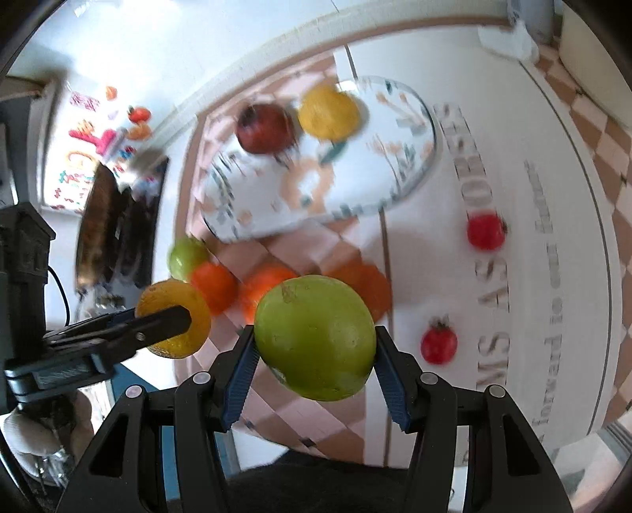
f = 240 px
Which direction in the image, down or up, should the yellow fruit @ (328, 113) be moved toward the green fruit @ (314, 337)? down
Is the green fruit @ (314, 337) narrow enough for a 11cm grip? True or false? true
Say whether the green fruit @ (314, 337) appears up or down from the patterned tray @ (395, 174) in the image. down
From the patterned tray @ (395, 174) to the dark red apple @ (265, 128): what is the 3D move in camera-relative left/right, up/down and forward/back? left 11.8cm, then up 5.6cm, then forward 1.8cm
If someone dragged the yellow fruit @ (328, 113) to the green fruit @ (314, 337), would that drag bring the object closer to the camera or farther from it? closer
